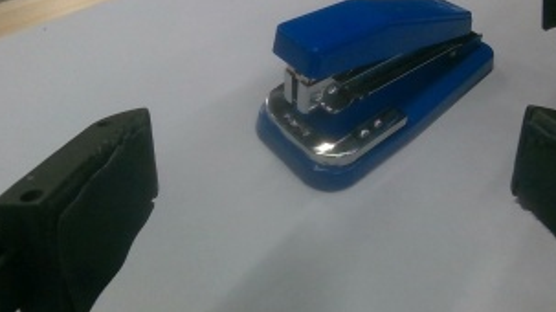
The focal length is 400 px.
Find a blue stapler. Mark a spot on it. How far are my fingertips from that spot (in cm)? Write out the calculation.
Where the fingertips would meet: pixel (327, 125), depth ≈ 11.4 cm
Blue stapler: pixel (386, 57), depth ≈ 16.7 cm
Forward = object depth - fingertip depth = 16.7 - 11.4 = 5.3 cm
Right of the fingertips ≈ 2.9 cm
Down from the fingertips ≈ -2.5 cm
Distance = √(forward² + right² + down²) = √(5.3² + 2.9² + (-2.5)²) = 6.5 cm
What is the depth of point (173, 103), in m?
0.204
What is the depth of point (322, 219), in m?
0.155
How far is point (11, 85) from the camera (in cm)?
21.5
